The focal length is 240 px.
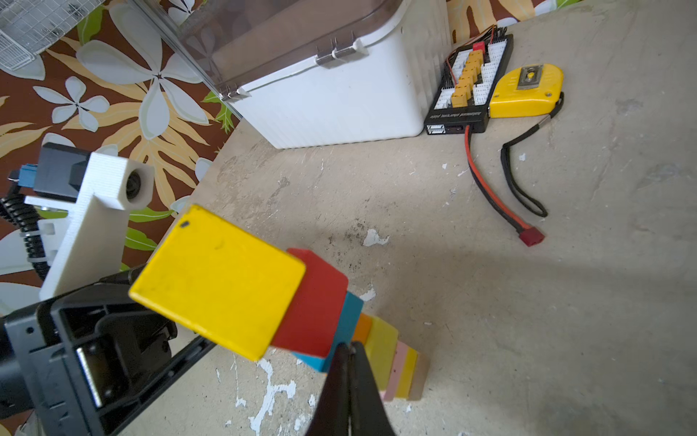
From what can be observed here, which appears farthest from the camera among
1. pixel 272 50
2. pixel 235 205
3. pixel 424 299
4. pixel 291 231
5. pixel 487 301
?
pixel 235 205

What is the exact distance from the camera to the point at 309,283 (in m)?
0.083

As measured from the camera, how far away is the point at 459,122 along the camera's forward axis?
0.907ft

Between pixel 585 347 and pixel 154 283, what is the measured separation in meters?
0.229

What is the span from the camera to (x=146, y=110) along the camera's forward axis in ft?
1.956

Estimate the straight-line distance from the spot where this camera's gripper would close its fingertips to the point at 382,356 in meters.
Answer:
0.039

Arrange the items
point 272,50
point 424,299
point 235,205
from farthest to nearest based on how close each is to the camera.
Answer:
point 235,205
point 272,50
point 424,299

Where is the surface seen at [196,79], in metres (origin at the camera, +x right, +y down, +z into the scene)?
(-0.423, -0.356, 0.682)

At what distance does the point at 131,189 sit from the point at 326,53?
0.659ft

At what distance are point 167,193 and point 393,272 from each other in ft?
2.174

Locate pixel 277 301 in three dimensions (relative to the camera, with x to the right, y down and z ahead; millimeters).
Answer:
(-21, 24, 73)

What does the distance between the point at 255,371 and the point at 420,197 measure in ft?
0.843

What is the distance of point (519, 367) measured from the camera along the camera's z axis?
165 mm

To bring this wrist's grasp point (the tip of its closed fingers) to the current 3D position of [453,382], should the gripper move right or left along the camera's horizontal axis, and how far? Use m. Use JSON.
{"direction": "right", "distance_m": 0.079}

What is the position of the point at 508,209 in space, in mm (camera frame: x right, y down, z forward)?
(140, -5, 214)

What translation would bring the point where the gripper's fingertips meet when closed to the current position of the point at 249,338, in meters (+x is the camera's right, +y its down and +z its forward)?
(-0.027, -0.018, -0.025)

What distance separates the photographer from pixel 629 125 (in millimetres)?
204

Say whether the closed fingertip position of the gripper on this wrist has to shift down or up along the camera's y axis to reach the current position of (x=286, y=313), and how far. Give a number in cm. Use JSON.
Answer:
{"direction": "up", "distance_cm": 2.2}

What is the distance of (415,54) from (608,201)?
8.24 inches

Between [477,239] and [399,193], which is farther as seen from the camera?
[399,193]

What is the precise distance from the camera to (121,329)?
12.3 cm

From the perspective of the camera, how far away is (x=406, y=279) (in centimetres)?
23.5

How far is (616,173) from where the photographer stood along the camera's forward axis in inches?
7.54

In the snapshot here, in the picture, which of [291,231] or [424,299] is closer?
[424,299]

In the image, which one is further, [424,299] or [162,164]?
[162,164]

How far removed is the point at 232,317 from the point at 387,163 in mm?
286

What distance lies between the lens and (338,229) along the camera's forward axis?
31.2 centimetres
